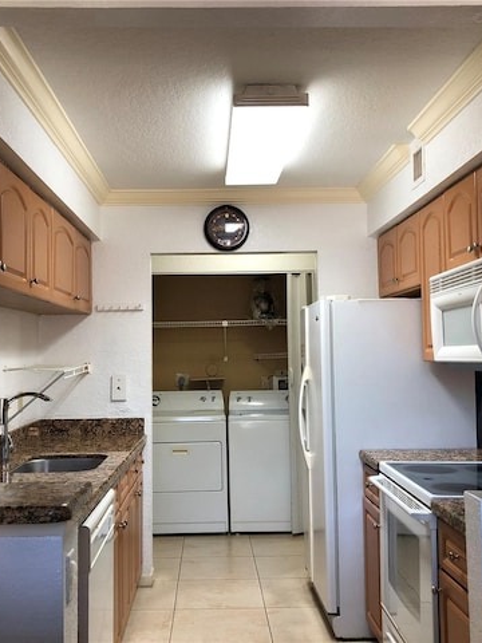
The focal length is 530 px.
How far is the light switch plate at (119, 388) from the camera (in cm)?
312.9
